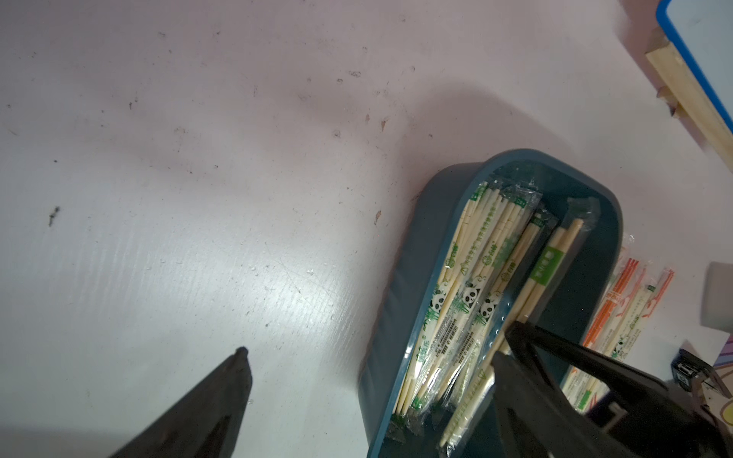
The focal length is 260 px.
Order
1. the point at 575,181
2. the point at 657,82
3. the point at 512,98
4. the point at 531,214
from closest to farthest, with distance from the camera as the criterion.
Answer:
the point at 575,181
the point at 512,98
the point at 531,214
the point at 657,82

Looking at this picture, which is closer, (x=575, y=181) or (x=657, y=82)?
(x=575, y=181)

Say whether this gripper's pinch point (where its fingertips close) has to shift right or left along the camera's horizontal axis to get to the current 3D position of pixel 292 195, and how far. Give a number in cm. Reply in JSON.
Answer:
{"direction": "left", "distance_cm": 5.0}

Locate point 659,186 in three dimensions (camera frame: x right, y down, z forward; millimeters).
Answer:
(345, -44, 301)

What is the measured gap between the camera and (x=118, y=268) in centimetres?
14.9

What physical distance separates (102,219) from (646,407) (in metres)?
0.313

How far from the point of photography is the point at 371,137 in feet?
0.584

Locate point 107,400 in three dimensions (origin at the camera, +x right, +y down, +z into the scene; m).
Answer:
(-0.167, 0.105, 0.164)

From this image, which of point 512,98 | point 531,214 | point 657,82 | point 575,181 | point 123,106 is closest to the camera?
point 123,106

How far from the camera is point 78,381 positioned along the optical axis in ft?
0.514

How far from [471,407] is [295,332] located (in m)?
0.165

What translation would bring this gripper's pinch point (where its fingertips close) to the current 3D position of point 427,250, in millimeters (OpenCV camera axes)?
(37, -36, 62)

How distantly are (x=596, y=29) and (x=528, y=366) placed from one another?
0.269 metres

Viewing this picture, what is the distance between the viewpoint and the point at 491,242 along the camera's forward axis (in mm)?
224

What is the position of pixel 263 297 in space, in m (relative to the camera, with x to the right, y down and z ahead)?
(-0.073, 0.047, 0.181)

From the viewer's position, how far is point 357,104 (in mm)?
171

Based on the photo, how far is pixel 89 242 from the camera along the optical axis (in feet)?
0.467

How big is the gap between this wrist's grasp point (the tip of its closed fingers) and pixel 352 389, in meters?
0.155

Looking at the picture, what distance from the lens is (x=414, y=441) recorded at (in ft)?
0.748

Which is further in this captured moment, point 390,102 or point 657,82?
point 657,82

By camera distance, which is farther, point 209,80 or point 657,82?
point 657,82

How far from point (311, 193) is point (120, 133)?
104 mm

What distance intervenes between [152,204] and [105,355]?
0.311 feet

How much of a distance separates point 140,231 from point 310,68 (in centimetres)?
13.5

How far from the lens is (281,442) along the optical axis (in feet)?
0.705

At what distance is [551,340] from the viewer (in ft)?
0.606

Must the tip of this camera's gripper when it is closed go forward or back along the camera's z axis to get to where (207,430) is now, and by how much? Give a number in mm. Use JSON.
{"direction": "back", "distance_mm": 17}
